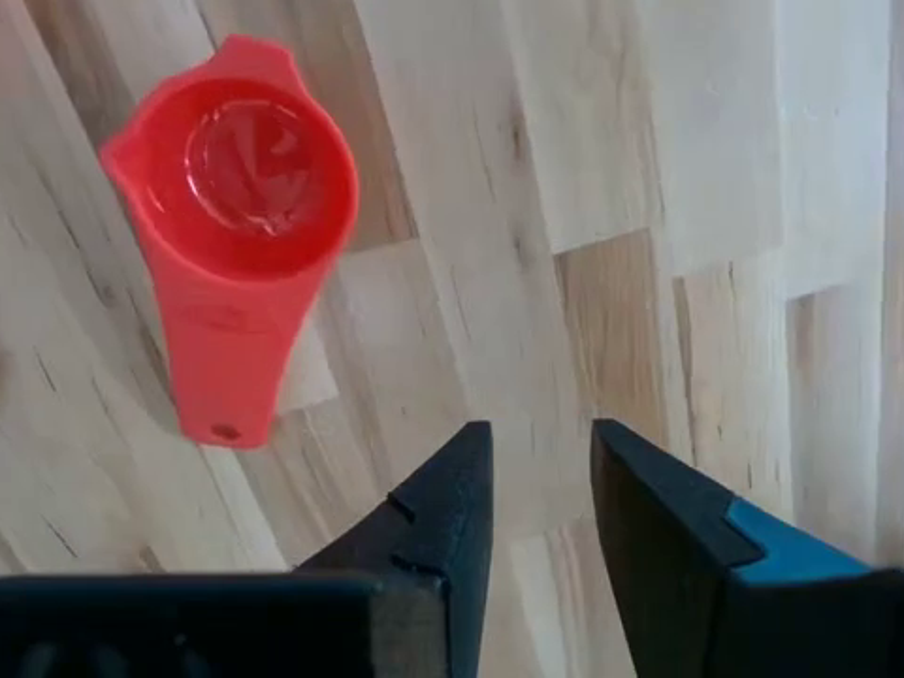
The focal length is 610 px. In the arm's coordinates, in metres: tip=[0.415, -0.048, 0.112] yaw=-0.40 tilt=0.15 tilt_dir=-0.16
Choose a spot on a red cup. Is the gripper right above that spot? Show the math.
Red cup: pixel (228, 161)
Going straight down, the gripper lands at: (474, 289)
Error right in the picture ≈ -0.076 m
Error up in the picture ≈ 0.046 m
Picture right, in the arm's axes = (cos(yaw), sin(yaw)) = (cos(-0.40), sin(-0.40)) = (0.921, -0.389)
Picture up, in the arm's axes = (-sin(yaw), cos(yaw)) = (0.389, 0.921)
Move = error right × picture right + error up × picture up = -0.076 × (0.921, -0.389) + 0.046 × (0.389, 0.921) = (-0.052, 0.072) m
Goal = tip + move = (0.415, -0.048) + (-0.052, 0.072) = (0.363, 0.024) m
Distance to move = √((-0.052)² + 0.072²) = 0.089 m
Lined up (within 0.02 m)? 0.089 ≥ 0.02, so no
